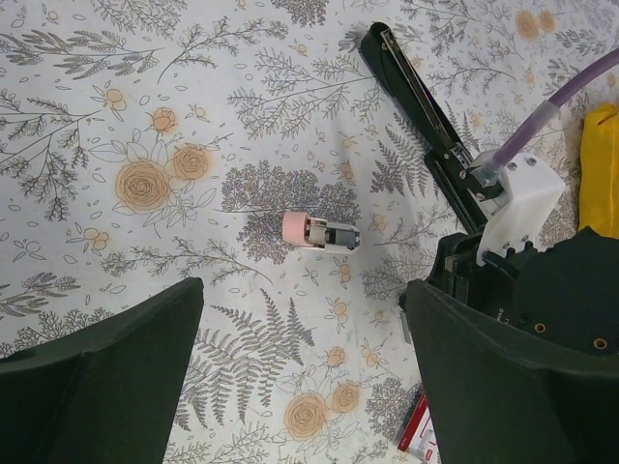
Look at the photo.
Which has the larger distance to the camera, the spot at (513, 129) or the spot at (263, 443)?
The spot at (513, 129).
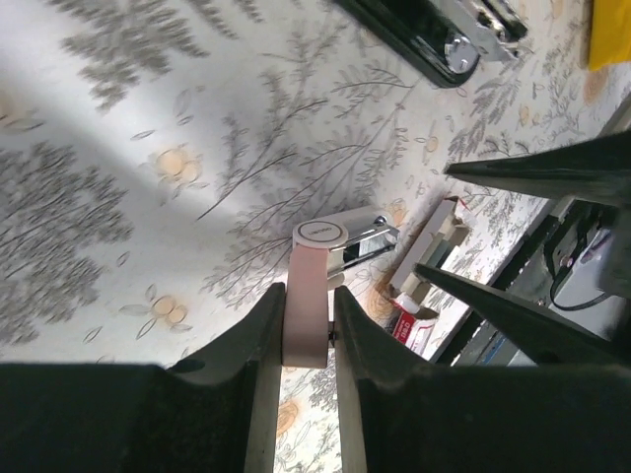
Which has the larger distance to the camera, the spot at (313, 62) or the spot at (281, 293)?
The spot at (313, 62).
